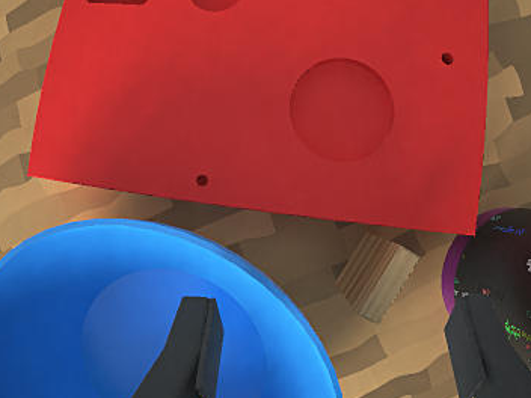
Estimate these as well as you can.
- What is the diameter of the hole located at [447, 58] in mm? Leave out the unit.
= 6
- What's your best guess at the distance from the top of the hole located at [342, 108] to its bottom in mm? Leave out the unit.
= 5
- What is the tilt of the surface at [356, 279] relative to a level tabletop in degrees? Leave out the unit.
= 90
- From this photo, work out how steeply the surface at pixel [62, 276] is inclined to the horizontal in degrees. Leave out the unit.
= 63
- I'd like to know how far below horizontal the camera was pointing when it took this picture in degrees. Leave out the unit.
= 89
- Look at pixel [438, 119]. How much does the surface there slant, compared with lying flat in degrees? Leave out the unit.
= 0
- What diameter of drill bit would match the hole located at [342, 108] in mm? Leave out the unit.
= 41
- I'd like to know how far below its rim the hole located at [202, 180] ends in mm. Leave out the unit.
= 7
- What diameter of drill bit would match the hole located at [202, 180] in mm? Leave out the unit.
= 4
